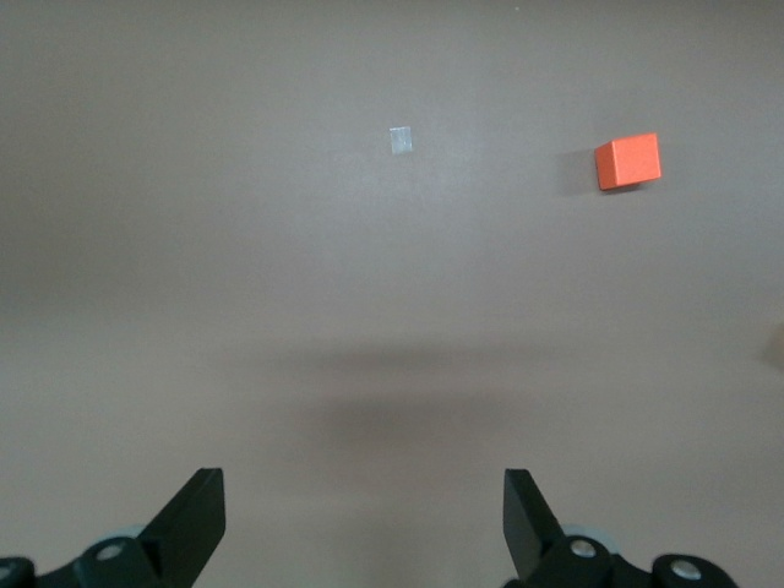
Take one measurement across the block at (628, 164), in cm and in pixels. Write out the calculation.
Real size ≈ 5.2 cm
Opposite edges: (624, 137), (632, 184)
Size in pixels = √((632 - 624)² + (184 - 137)²) = 48 px
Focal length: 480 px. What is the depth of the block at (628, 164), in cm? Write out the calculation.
Distance from the camera = focal length · real size / size in pixels = 480 · 5.2 / 48 = 52.0 cm
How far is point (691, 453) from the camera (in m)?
0.607
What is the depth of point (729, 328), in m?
0.584
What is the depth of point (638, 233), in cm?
57.3
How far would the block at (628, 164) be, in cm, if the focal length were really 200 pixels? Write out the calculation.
Distance from the camera = focal length · real size / size in pixels = 200 · 5.2 / 48 = 21.7 cm
